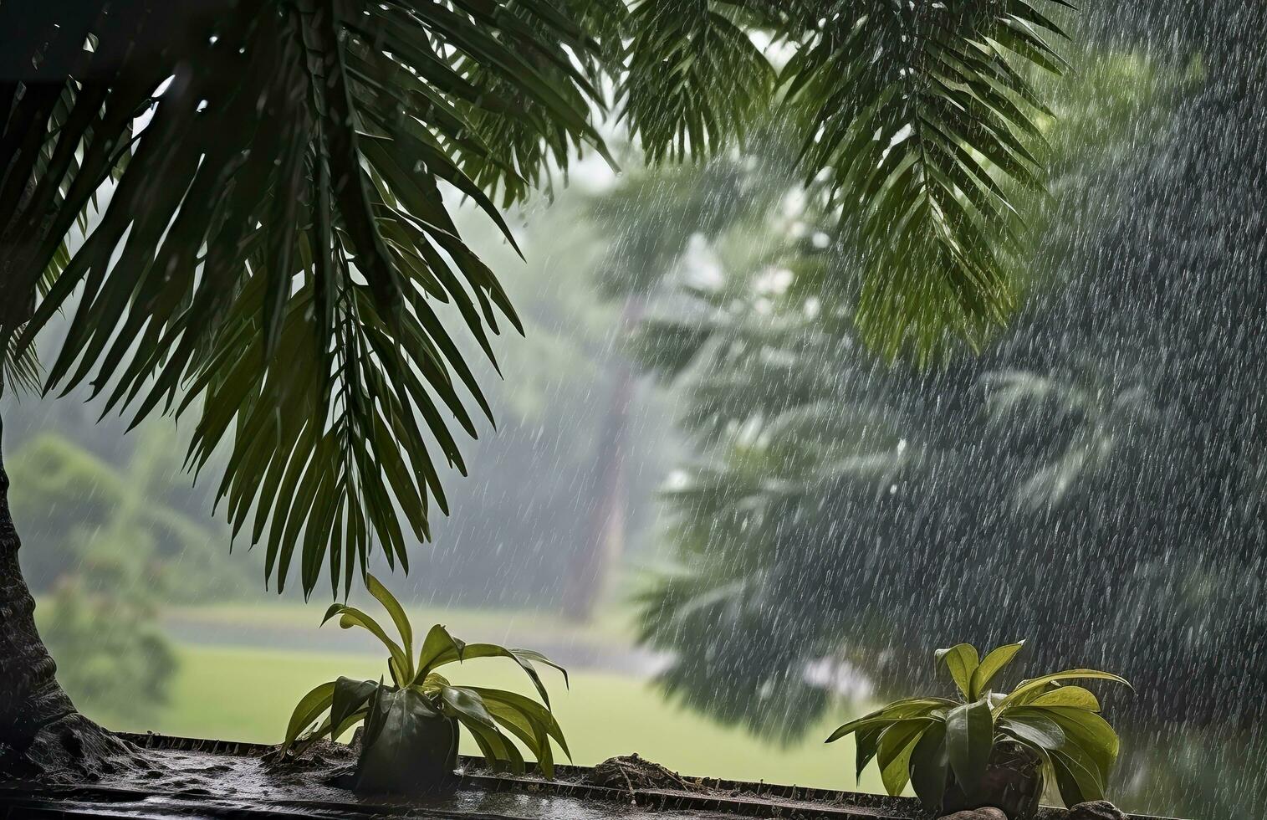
1. Which of the dark plant pot at (x=412, y=760) and the green leafy plant at (x=987, y=725) is the physically bigger object?
The green leafy plant.
2. How far do you reckon the green leafy plant at (x=987, y=725) is from the dark plant pot at (x=412, y=760)?
About 0.71 m.
